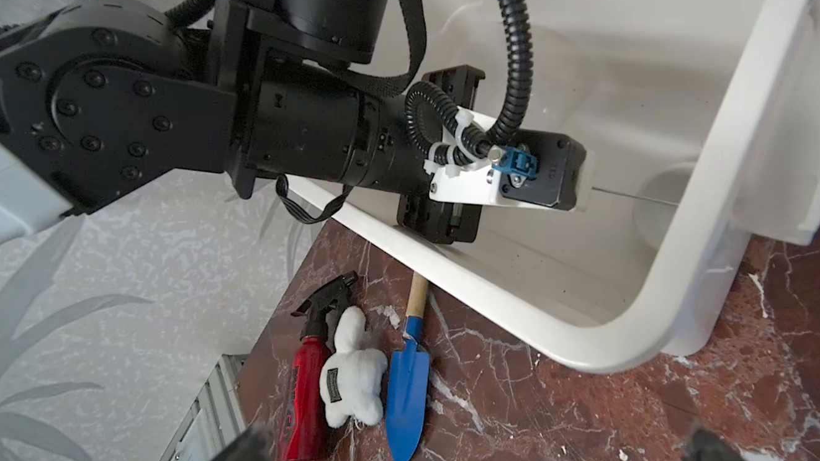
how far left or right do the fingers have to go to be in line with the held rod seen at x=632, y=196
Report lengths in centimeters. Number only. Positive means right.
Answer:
+13.3
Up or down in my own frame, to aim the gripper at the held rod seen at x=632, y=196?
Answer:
down
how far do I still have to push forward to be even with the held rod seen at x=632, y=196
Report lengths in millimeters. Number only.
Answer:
239
